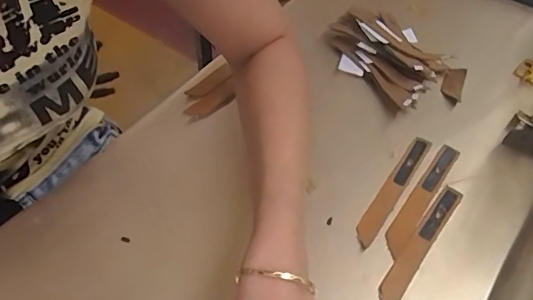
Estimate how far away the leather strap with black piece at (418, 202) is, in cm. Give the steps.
Opposite edges: (454, 148), (389, 249)
True size: about 10.1 cm
Size in pixels = sqrt((454 - 389)^2 + (249 - 148)^2) = 120 px
Focal length: about 460 px
Distance from the camera = focal length * true size / size in pixels = 460 * 10.1 / 120 = 38.7 cm
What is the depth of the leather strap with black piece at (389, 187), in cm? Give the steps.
Opposite edges: (425, 139), (359, 242)
True size: about 10.4 cm
Size in pixels = sqrt((425 - 359)^2 + (242 - 139)^2) = 122 px
Distance from the camera = focal length * true size / size in pixels = 460 * 10.4 / 122 = 39.2 cm
